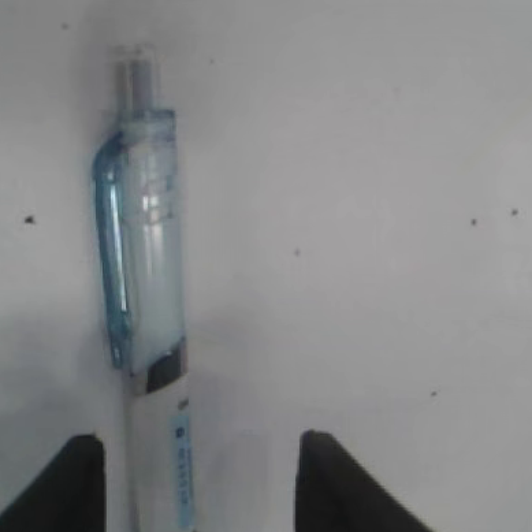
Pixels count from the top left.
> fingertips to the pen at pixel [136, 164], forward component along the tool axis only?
1.8 centimetres or so.
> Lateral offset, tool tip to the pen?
About 1.2 centimetres to the left, I think.
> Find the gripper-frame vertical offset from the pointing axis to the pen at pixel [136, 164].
Move 5.3 centimetres up.
